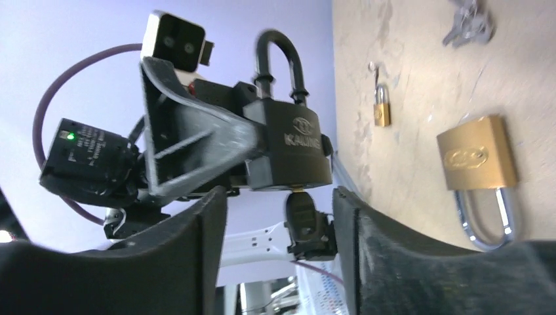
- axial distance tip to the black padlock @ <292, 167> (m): 0.010
